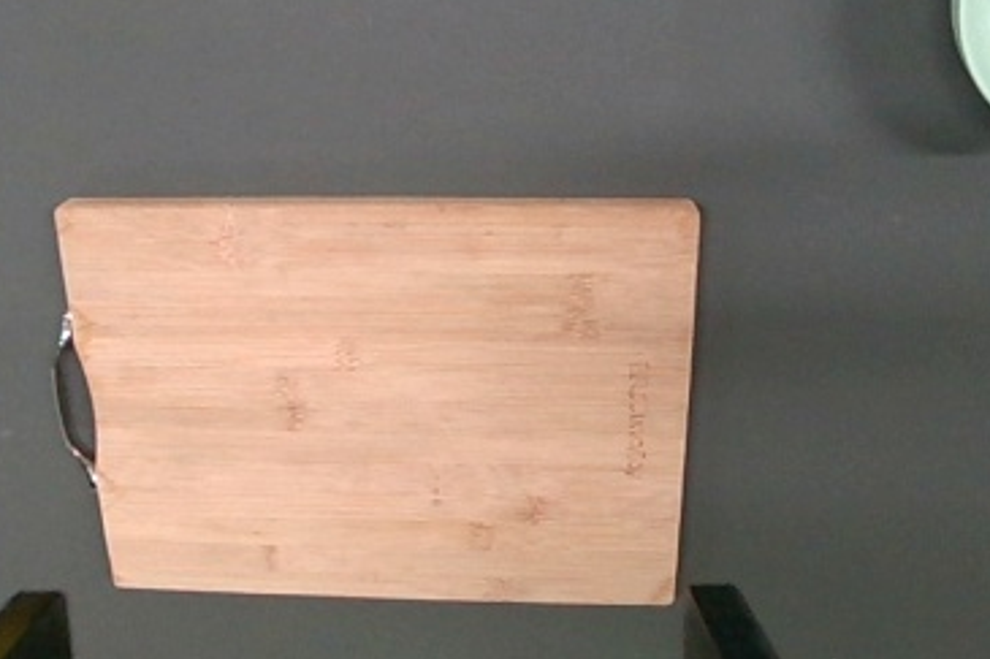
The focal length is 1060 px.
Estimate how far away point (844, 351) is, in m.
0.55
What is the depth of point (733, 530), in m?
0.59
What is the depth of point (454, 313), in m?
0.55
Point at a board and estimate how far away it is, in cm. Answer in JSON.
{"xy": [359, 397], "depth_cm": 56.9}
